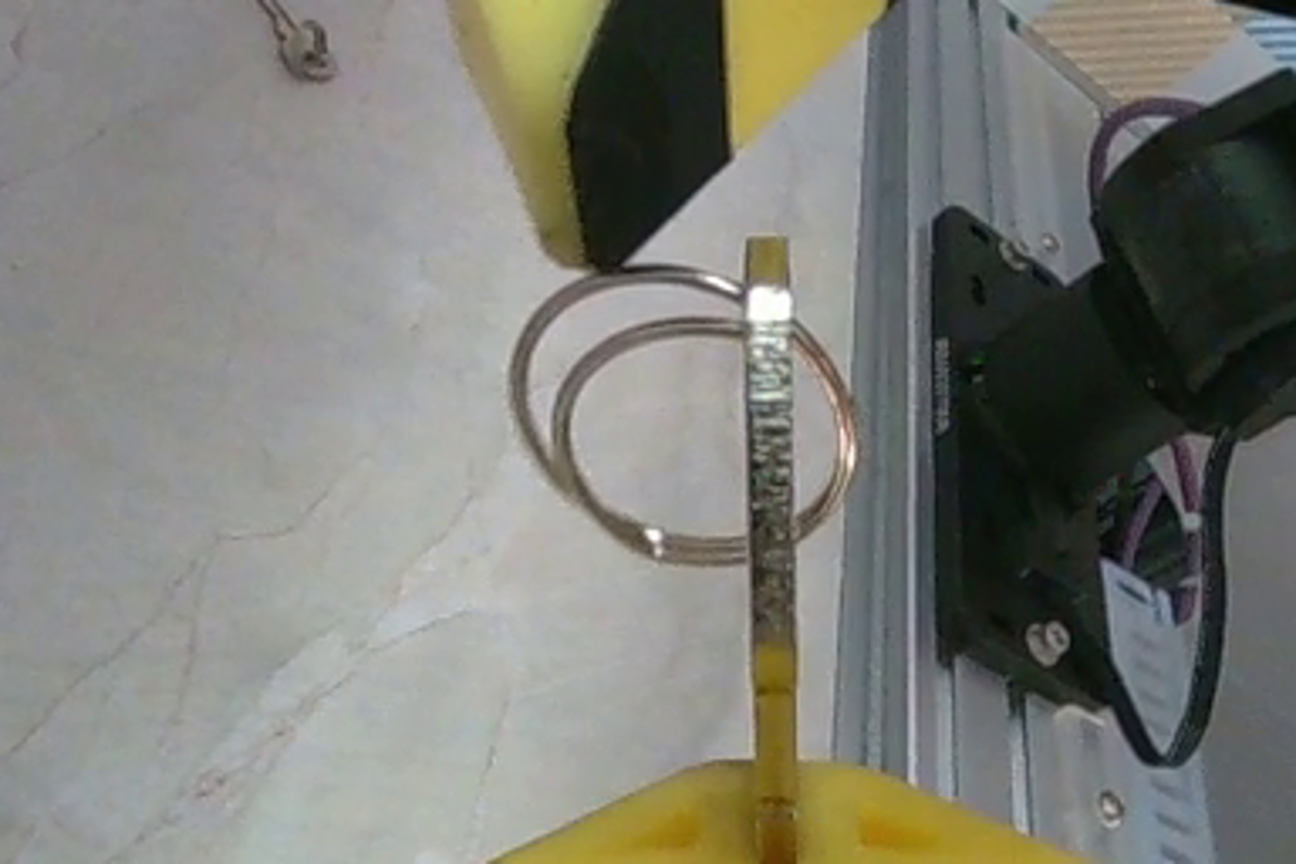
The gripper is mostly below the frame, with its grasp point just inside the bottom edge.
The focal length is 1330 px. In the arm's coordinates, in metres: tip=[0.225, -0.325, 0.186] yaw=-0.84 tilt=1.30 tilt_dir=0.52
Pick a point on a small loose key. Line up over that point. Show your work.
Small loose key: at (291, 28)
Going straight down, the gripper lands at: (778, 843)
Error right in the image ≈ -0.038 m
Error up in the image ≈ 0.263 m
Image right, in the arm's axes = (cos(yaw), sin(yaw)) = (cos(-0.84), sin(-0.84)) = (0.667, -0.745)
Image up, in the arm's axes = (-sin(yaw), cos(yaw)) = (0.745, 0.667)
Move = error right × image right + error up × image up = -0.038 × (0.667, -0.745) + 0.263 × (0.745, 0.667) = (0.171, 0.204) m
New position = tip + move = (0.225, -0.325) + (0.171, 0.204) = (0.396, -0.121) m
Length of the move = √(0.171² + 0.204²) = 0.266 m
Lined up to begin with (within 0.02 m)? 0.266 ≥ 0.02, so no
